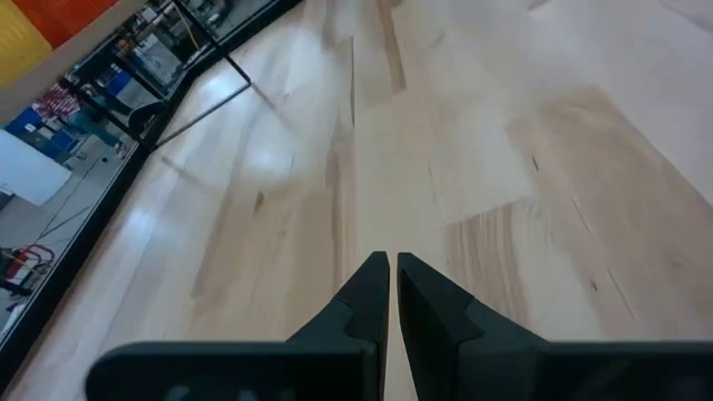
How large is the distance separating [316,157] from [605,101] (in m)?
0.174

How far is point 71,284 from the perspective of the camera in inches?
14.21

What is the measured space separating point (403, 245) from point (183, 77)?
624 mm

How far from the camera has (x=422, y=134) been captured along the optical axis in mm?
214

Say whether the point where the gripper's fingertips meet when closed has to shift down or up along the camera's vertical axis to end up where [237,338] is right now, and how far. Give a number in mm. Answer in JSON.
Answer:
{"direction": "down", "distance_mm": 52}

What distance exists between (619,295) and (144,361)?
0.131 metres

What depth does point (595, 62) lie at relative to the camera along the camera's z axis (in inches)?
7.01

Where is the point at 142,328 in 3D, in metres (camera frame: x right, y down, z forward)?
(-0.148, 0.085, 0.243)

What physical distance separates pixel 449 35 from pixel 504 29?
45mm

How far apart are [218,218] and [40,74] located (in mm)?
155

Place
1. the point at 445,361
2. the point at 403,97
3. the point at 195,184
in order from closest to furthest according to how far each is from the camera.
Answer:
the point at 445,361 < the point at 403,97 < the point at 195,184

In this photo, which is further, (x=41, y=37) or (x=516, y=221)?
(x=41, y=37)

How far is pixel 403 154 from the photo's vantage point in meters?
0.212

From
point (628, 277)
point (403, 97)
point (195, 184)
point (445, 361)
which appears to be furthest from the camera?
point (195, 184)

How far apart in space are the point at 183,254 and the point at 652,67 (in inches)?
12.10

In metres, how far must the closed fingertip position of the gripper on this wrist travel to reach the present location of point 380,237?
0.072

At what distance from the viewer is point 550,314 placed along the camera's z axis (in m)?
0.120

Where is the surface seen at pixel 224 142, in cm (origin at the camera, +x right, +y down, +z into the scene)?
(-14.1, -6.4, 37.5)

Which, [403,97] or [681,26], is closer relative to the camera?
[681,26]

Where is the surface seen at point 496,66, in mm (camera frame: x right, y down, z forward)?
(83, -83, 217)

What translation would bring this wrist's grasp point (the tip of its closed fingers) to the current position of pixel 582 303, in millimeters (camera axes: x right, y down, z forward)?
(63, 14, 8)

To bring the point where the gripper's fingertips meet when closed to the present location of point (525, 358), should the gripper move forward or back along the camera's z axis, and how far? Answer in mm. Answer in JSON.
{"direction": "back", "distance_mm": 70}

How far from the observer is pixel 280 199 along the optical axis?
25.1 centimetres

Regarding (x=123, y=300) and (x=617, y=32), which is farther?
(x=123, y=300)

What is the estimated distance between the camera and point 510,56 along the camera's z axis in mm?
216

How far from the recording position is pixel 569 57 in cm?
19.0

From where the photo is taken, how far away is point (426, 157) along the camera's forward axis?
0.200 metres
